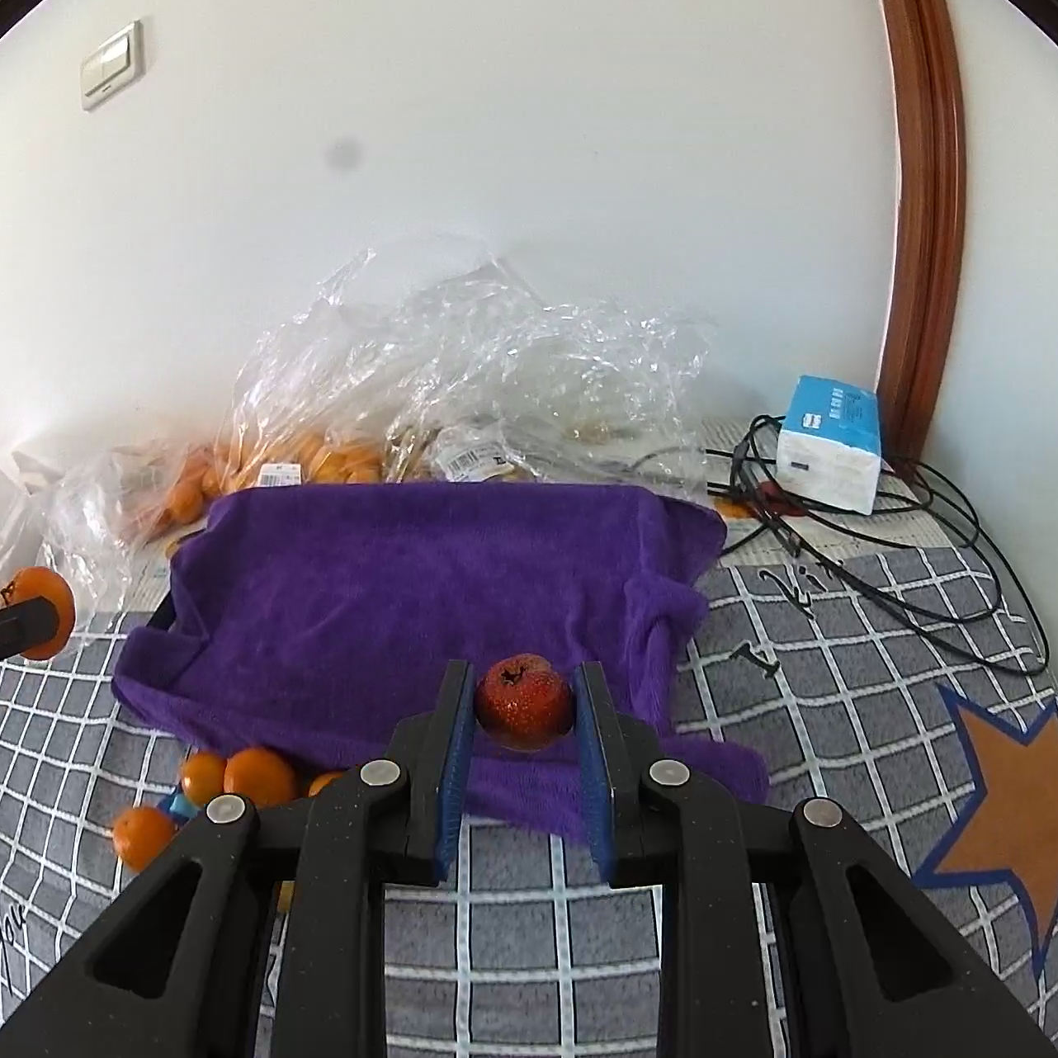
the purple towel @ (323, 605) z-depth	0.323 metres
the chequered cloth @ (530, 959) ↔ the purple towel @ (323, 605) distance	0.251 metres
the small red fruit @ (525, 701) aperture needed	0.021 metres
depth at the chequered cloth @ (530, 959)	0.162 metres
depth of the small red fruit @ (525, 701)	0.108 metres
